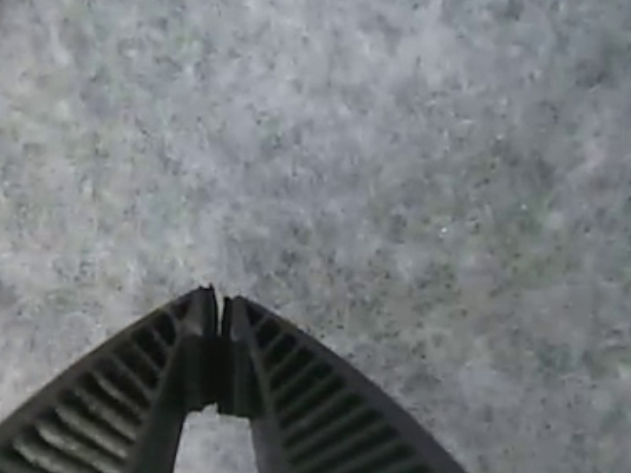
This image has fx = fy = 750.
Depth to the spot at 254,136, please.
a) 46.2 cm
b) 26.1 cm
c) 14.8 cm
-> c
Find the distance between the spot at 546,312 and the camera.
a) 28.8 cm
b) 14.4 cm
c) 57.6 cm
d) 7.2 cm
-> b
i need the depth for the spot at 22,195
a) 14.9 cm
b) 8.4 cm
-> a
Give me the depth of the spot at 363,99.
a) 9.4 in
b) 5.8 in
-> b
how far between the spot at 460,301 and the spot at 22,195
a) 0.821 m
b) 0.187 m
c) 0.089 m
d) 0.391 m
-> c
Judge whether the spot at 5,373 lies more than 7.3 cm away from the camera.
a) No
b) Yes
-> b
